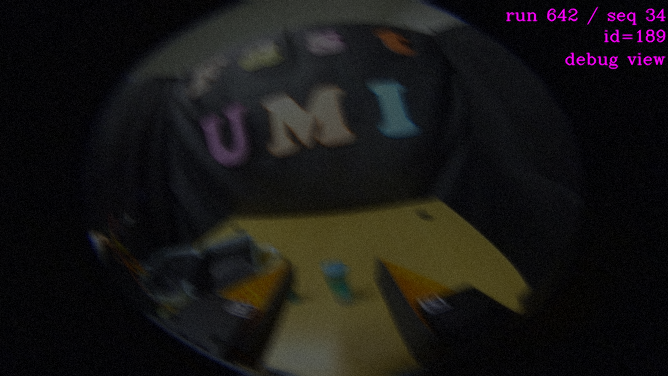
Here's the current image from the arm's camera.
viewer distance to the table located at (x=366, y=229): 0.606 meters
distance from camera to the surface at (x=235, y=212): 0.836 meters
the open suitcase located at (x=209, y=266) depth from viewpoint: 0.402 meters
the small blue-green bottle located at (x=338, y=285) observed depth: 0.247 meters
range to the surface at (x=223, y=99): 0.629 meters
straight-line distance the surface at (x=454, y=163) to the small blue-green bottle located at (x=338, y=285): 0.792 meters
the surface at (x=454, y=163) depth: 0.667 meters
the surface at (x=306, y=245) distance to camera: 0.559 meters
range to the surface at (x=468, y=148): 0.628 meters
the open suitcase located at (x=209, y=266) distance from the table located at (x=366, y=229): 0.597 meters
